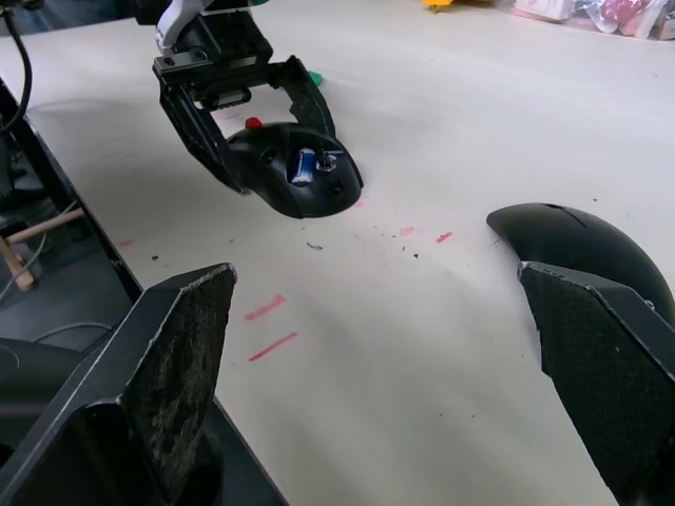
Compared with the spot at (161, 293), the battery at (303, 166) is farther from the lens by 16 centimetres.
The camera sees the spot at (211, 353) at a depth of 9 centimetres.
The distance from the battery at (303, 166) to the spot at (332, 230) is 4 centimetres.
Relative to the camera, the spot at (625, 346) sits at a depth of 6 centimetres.
